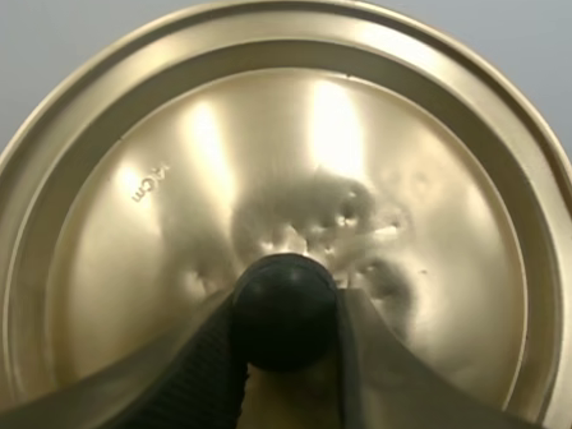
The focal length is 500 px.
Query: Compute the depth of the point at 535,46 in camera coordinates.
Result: 0.36 metres
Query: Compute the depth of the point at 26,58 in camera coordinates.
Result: 0.40 metres
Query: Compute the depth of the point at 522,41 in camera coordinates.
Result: 0.36 metres
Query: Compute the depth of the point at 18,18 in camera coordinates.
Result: 0.39 metres
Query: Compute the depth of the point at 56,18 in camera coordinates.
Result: 0.39 metres
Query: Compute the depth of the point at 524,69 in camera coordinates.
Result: 0.36 metres
